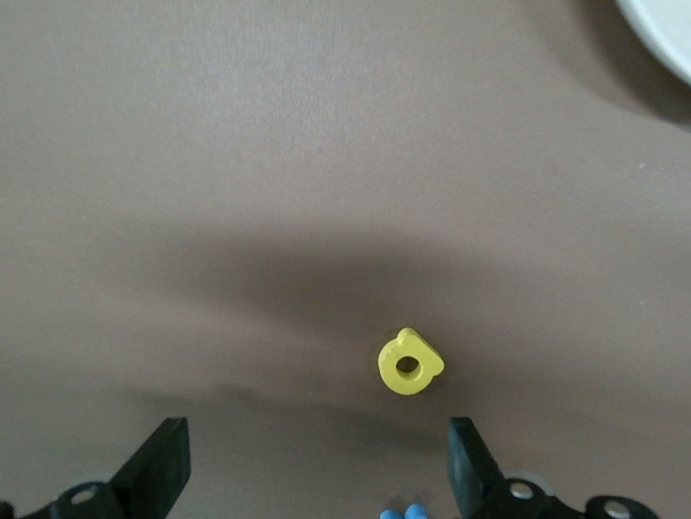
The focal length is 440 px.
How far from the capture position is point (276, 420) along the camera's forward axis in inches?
7.90

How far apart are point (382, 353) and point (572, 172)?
0.113m

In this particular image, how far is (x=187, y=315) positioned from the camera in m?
0.188

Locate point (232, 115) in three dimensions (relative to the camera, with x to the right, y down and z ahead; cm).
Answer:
(-4.5, -5.7, 17.3)

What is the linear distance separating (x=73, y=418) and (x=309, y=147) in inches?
6.21

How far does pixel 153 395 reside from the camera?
0.636ft

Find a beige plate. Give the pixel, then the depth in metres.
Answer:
[673,28], 0.166 metres

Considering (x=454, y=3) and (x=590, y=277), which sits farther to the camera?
(x=590, y=277)

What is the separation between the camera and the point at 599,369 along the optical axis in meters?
0.207

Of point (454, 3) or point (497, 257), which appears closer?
point (454, 3)

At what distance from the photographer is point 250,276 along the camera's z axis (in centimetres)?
18.6

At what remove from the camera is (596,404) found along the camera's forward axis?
0.693 ft

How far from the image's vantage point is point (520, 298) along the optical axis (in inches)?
7.76

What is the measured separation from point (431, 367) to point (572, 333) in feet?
0.228

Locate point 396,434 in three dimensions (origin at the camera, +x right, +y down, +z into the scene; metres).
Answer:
(0.024, 0.082, 0.207)

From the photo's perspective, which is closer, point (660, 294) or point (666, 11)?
point (666, 11)

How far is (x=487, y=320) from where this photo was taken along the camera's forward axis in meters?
0.198

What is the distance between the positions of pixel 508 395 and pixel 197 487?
0.152 m
